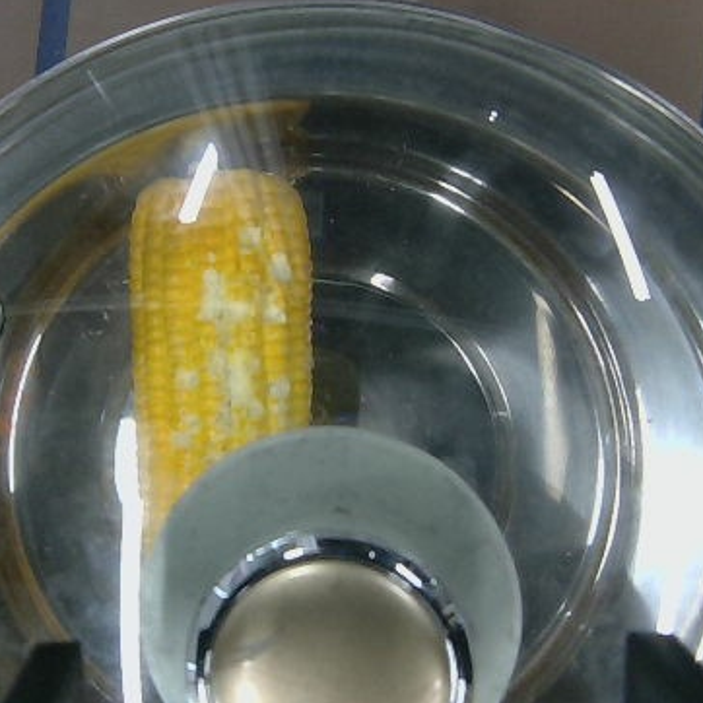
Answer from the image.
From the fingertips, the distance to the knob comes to 2 centimeters.
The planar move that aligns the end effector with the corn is 3 centimeters to the left and 5 centimeters up.
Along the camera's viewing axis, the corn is 23 centimeters out.
